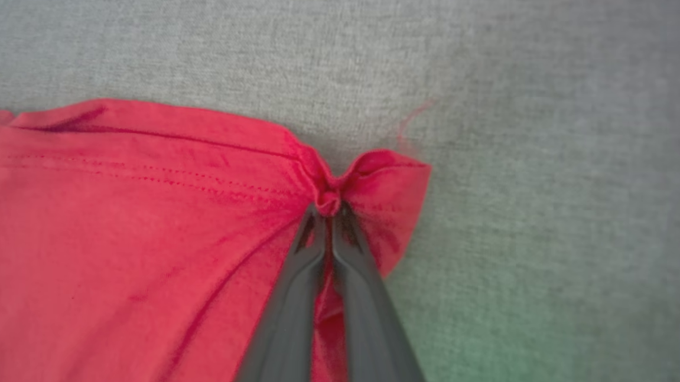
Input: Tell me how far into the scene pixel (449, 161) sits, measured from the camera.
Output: I'd say 98 mm.
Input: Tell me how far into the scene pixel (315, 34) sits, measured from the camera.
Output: I'd say 112 mm.
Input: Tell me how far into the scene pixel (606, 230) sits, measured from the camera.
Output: I'd say 83 mm.
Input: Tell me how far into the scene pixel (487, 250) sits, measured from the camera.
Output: I'd say 94 mm.
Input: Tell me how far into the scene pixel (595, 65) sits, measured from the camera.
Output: I'd say 84 mm.
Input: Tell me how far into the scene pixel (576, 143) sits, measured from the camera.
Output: I'd say 86 mm.
